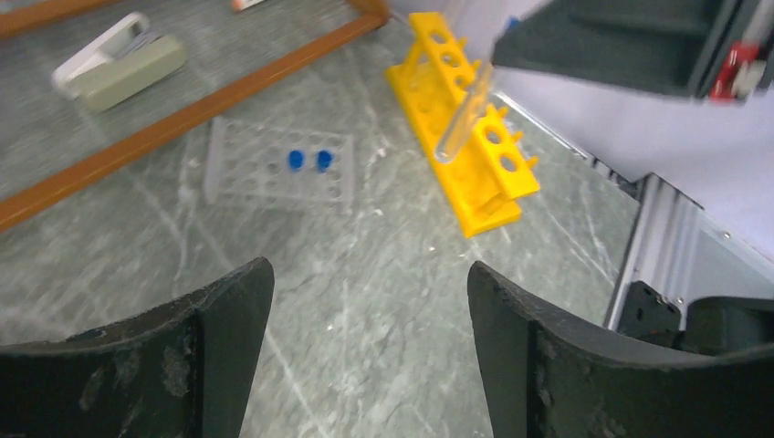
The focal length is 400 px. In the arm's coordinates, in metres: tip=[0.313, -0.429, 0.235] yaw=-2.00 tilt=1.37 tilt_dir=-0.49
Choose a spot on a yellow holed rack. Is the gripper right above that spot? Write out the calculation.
Yellow holed rack: at (504, 180)
Spot straight below the gripper: (306, 353)
Gap right in the image ≈ 0.155 m
Gap up in the image ≈ 0.148 m
Image right, in the arm's axes = (cos(yaw), sin(yaw)) = (cos(-2.00), sin(-2.00)) = (-0.416, -0.909)
Image up, in the arm's axes = (-sin(yaw), cos(yaw)) = (0.909, -0.416)
Move = gap right × image right + gap up × image up = 0.155 × (-0.416, -0.909) + 0.148 × (0.909, -0.416) = (0.070, -0.202) m
New position = tip + move = (0.313, -0.429) + (0.070, -0.202) = (0.383, -0.631) m
Distance to move = √(0.070² + (-0.202)²) = 0.214 m
Lined up (within 0.02 m)? 0.214 ≥ 0.02, so no
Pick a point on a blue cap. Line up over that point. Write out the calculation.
Blue cap: at (323, 155)
Spot straight below the gripper: (306, 353)
Gap right in the image ≈ -0.010 m (measured parallel to the ground, though from here the point appears right of the landing spot)
Gap up in the image ≈ 0.140 m
Image right, in the arm's axes = (cos(yaw), sin(yaw)) = (cos(-2.00), sin(-2.00)) = (-0.416, -0.909)
Image up, in the arm's axes = (-sin(yaw), cos(yaw)) = (0.909, -0.416)
Move = gap right × image right + gap up × image up = -0.010 × (-0.416, -0.909) + 0.140 × (0.909, -0.416) = (0.131, -0.049) m
New position = tip + move = (0.313, -0.429) + (0.131, -0.049) = (0.444, -0.478) m
Distance to move = √(0.131² + (-0.049)²) = 0.140 m
Already lined up (within 0.02 m)? 0.140 ≥ 0.02, so no
